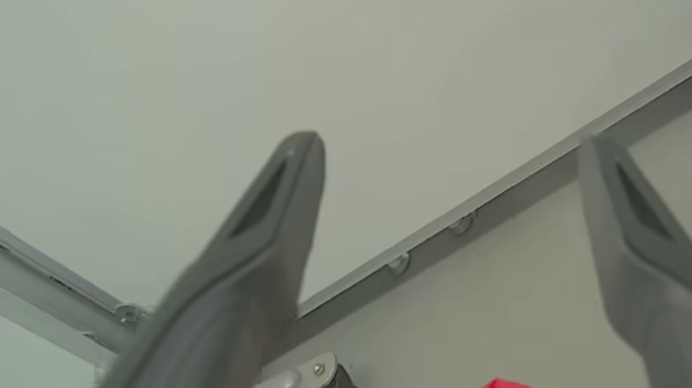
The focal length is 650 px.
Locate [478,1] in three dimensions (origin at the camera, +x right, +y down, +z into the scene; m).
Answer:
(0.136, -0.197, 0.632)

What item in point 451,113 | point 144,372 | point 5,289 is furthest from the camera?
point 5,289

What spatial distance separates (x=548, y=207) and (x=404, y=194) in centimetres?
18.4

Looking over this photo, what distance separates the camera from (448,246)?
90.3cm

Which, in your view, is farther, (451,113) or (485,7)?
(451,113)

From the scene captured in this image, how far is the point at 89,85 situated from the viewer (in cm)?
71.8

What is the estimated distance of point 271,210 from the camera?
94mm

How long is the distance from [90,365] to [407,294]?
39.3 centimetres

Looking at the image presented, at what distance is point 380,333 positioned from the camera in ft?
2.957

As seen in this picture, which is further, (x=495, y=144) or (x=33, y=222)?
(x=33, y=222)

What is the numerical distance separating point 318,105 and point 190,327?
0.655m

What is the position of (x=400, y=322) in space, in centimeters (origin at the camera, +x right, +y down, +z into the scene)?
(7.6, 16.8, 88.1)

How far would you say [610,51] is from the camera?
658 mm

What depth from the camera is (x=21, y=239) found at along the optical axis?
2.840 ft

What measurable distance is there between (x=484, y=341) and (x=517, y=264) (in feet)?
0.329

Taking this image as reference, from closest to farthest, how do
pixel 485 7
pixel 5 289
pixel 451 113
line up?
pixel 485 7 → pixel 451 113 → pixel 5 289

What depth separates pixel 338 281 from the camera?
90.1cm

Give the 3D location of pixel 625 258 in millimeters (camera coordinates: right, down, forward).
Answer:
(37, 9, 82)

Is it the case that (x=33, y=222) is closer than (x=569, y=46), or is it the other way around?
(x=569, y=46)

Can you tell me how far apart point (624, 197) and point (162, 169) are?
0.743 metres

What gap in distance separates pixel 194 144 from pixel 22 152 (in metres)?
0.195

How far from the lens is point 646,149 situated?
28.86 inches

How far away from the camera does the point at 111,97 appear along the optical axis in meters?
0.728
